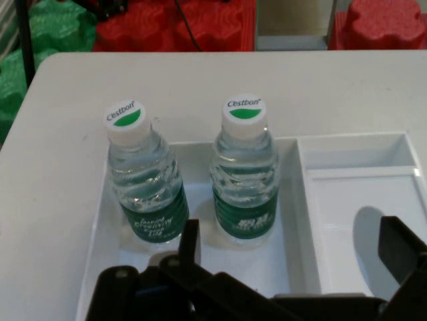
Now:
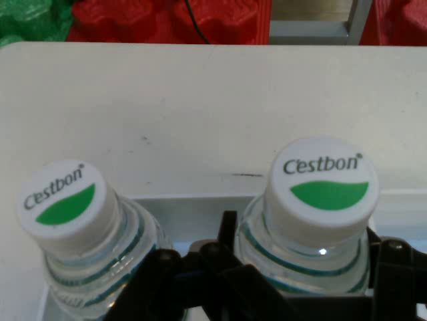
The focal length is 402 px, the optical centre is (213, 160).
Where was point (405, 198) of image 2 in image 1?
[322, 142]
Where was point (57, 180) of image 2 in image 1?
[122, 108]
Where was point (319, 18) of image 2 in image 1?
[304, 33]
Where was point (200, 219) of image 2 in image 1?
[194, 163]
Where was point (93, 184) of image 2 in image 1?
[139, 109]
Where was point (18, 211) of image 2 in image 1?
[104, 121]
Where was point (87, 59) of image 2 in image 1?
[112, 64]
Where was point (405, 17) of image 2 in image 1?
[354, 29]
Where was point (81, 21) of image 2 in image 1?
[103, 37]
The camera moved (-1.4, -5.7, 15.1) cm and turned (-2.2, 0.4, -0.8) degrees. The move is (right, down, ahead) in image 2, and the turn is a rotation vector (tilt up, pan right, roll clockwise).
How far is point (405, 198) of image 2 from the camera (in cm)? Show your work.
Match in image 1: (322, 142)
Lens distortion: small
Without the rotation = (322, 142) rotated by (2.2, -0.4, 0.8) degrees = (320, 128)
Disparity in x = 320 - 405 = -85 px
Pixels from centre = 320 - 213 = 107 px
Depth = (focal length · move right - pixels from centre · move ahead) / disparity = (402 · (-1.4) - 107 · 15.1) / (-85) = (-562.8 - 1615.7) / (-85) = -2178.5 / (-85) = 25.6 cm
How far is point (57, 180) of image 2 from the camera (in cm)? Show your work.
Match in image 1: (122, 108)
Lens distortion: small
Without the rotation = (122, 108) rotated by (2.2, -0.4, 0.8) degrees = (119, 91)
Disparity in y = 91 - 180 = -89 px
Pixels from centre = 91 - 160 = -69 px
Depth = (focal length · move down - pixels from centre · move ahead) / disparity = (402 · (-5.7) - (-69) · 15.1) / (-89) = (-2291.4 - (-1041.9)) / (-89) = -1249.5 / (-89) = 14.0 cm
